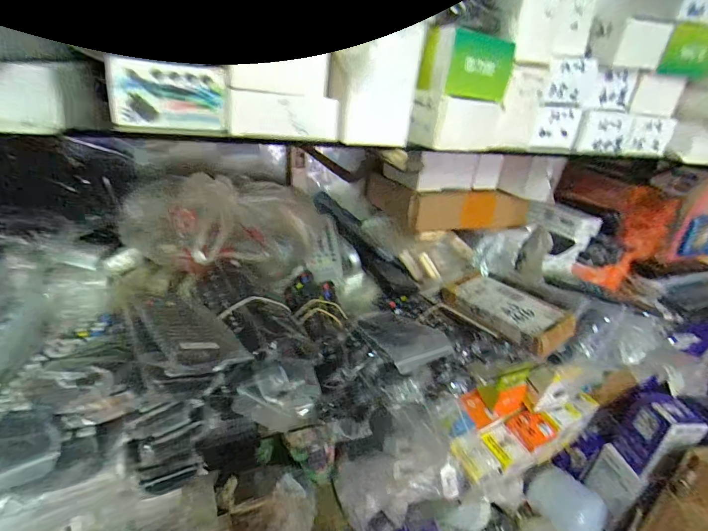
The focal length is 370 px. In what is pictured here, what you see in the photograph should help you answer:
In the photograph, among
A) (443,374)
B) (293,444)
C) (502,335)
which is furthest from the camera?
(293,444)

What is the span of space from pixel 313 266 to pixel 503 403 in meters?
0.454

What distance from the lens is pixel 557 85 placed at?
0.360 m

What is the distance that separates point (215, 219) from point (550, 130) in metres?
0.373

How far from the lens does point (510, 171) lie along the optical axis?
560 mm

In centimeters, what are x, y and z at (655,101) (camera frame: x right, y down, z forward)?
(33.9, -18.5, 41.5)

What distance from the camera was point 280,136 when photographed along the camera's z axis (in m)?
0.273

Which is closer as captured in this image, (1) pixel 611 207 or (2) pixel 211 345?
(2) pixel 211 345

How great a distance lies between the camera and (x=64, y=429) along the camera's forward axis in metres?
0.258

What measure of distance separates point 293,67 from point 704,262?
3.409ft

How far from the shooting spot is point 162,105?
24.3cm

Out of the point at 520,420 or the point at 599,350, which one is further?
the point at 520,420

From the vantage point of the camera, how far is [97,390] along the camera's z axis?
25.4 cm

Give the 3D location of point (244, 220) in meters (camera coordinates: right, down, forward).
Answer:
(-0.132, -0.055, 0.447)

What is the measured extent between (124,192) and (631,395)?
1012 millimetres

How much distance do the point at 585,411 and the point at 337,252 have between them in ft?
1.883

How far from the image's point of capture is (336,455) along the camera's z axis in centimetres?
62.6

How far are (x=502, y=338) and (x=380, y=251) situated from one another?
8.10 inches

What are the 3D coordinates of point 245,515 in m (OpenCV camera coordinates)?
(-0.153, 0.354, 0.522)

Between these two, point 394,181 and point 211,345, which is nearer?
point 211,345

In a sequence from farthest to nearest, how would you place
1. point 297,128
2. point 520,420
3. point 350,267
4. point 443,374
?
1. point 520,420
2. point 350,267
3. point 443,374
4. point 297,128

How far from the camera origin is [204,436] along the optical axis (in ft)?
0.965

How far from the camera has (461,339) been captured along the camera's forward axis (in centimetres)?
44.6
